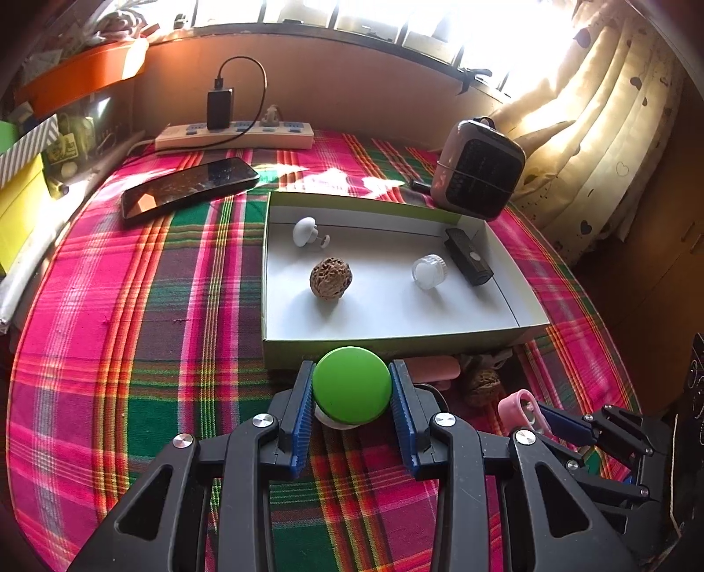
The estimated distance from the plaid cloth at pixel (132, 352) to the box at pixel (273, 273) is 5 inches.
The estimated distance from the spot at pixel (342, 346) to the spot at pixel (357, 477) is 3 inches.
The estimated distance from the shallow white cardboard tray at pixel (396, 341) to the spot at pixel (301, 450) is 4 inches.
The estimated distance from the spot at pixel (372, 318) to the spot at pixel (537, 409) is 5 inches.
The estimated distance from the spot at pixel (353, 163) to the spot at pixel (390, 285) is 10 inches.
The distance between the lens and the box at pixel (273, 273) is 8 inches.
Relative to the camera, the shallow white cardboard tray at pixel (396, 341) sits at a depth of 6 inches.
